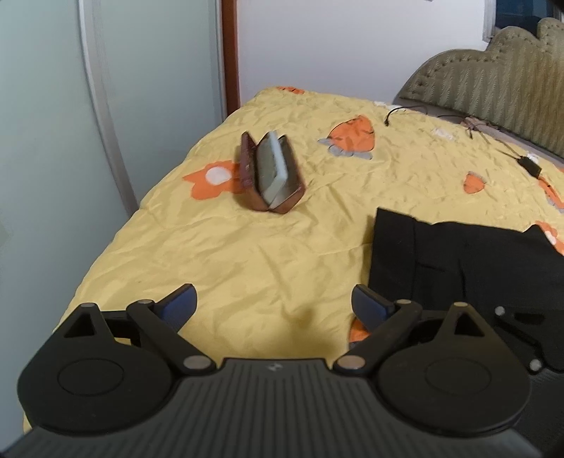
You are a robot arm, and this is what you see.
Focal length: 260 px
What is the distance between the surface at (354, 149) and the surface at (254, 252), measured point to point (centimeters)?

Somewhere around 29.3 centimeters.

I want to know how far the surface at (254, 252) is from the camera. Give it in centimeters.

I'd estimate 25.2 centimeters.

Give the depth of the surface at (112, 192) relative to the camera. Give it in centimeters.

The depth is 52.4 centimeters.

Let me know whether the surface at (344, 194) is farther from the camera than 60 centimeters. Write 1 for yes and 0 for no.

0

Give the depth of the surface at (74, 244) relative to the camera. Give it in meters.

0.423 meters.

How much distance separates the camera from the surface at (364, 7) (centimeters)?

It's roughly 75.3 centimeters from the lens.

